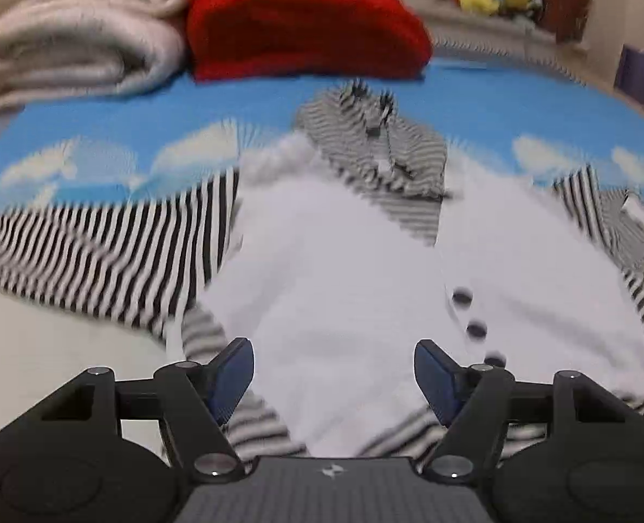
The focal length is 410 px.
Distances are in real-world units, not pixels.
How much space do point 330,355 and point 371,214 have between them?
0.686 ft

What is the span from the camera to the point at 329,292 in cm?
38.8

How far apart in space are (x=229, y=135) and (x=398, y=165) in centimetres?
28.1

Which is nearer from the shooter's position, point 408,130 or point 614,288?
point 614,288

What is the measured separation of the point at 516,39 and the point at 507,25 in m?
0.075

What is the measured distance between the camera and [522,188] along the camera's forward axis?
0.559 meters

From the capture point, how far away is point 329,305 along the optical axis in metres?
0.377

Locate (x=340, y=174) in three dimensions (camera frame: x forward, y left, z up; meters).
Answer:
(0.531, -0.024, 0.116)

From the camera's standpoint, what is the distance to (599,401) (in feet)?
0.240

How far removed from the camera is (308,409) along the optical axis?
29.1 centimetres

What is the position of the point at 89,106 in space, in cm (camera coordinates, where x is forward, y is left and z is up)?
(73.2, 51.8, 33.5)

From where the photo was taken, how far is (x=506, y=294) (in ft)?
1.283

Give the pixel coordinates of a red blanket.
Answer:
(305, 24)

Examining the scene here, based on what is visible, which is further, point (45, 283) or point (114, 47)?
point (114, 47)

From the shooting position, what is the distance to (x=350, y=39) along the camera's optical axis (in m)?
0.817

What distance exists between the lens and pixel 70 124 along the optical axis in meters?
0.673

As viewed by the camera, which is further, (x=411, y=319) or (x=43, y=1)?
(x=43, y=1)

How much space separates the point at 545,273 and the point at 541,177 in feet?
0.881
